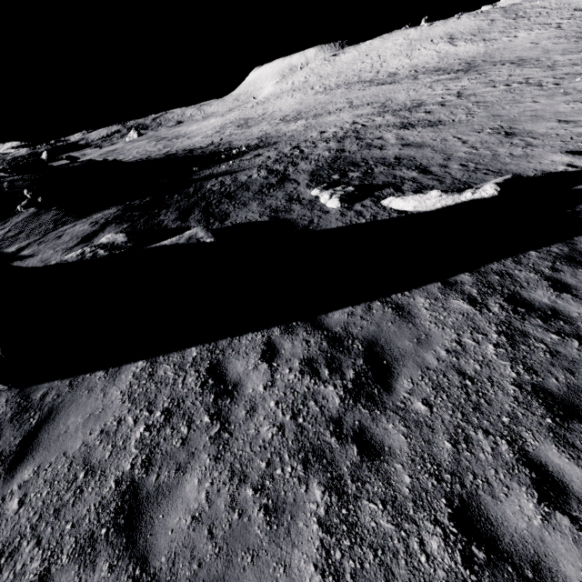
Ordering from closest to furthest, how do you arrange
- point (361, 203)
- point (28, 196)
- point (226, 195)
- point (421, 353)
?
point (421, 353), point (361, 203), point (226, 195), point (28, 196)

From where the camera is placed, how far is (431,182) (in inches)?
451

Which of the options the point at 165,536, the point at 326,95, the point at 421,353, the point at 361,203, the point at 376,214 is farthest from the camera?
the point at 326,95

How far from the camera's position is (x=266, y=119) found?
48219 millimetres

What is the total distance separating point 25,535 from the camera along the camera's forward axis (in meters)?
3.69

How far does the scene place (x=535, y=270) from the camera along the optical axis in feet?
20.4

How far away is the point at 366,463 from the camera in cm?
375

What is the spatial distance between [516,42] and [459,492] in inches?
2310

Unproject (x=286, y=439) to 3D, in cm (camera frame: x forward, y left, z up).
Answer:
(415, 6, -212)

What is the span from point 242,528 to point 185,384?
2502mm

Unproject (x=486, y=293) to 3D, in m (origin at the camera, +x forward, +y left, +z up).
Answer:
(5.89, -3.95, -0.05)

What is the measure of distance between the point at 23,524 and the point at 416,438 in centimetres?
528

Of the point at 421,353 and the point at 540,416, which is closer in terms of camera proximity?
the point at 540,416

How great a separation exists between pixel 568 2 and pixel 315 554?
7578 cm

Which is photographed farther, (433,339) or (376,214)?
(376,214)

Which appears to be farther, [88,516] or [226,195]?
[226,195]

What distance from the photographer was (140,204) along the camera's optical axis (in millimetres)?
15328

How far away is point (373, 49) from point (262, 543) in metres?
81.3

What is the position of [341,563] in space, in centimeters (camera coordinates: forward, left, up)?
(304, -53, -284)

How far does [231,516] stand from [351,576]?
4.77 ft

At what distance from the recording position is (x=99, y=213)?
1481cm

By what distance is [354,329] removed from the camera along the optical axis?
565 cm

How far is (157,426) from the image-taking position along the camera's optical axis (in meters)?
4.61
